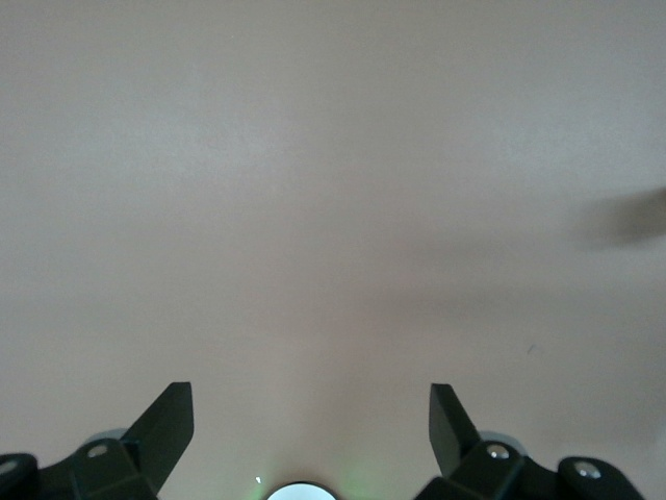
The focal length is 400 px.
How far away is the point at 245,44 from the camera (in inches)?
23.16

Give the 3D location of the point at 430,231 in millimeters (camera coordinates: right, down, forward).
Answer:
(148, -36, 636)

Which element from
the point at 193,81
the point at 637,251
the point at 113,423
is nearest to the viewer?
the point at 193,81

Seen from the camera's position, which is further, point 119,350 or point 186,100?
point 119,350

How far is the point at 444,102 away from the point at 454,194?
0.14 m

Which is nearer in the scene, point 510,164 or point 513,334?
point 510,164

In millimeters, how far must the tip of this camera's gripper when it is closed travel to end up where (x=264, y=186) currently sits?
497

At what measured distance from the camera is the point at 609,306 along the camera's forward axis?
0.66 meters

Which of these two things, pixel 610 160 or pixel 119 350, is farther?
pixel 119 350

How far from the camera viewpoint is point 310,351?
66.7 cm

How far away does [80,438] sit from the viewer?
0.69m

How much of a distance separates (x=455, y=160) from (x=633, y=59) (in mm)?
300

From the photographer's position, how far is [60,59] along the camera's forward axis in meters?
0.59

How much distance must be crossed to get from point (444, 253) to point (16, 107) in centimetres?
69.0

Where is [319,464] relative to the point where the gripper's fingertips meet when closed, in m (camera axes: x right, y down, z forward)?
(-0.018, 0.304, 0.538)

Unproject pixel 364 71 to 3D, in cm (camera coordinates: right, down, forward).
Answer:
(4.2, -27.1, 59.6)

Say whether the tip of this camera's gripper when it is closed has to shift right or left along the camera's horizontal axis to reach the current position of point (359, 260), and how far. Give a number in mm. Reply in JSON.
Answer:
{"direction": "right", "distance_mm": 47}

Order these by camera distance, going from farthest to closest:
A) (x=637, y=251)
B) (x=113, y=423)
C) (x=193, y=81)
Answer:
1. (x=113, y=423)
2. (x=637, y=251)
3. (x=193, y=81)

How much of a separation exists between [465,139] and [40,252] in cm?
69.2

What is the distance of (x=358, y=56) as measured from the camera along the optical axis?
1.944ft

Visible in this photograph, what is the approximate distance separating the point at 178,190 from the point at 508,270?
21.12 inches

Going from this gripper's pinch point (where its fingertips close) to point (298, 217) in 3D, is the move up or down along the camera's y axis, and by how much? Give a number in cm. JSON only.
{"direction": "up", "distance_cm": 12.0}

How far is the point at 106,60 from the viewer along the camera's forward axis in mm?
591

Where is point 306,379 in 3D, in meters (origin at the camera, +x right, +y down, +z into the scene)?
(-0.050, 0.210, 0.676)

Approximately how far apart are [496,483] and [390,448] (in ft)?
2.21

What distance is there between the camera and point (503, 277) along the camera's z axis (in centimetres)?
64.9

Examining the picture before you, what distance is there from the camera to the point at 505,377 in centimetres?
67.9
